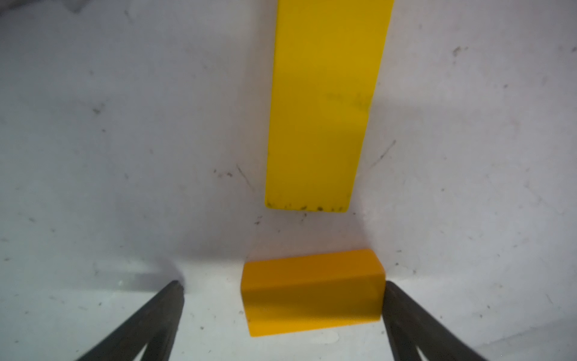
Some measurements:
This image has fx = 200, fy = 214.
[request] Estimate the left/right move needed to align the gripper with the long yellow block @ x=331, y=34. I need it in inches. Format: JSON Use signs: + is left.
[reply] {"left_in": -0.5}
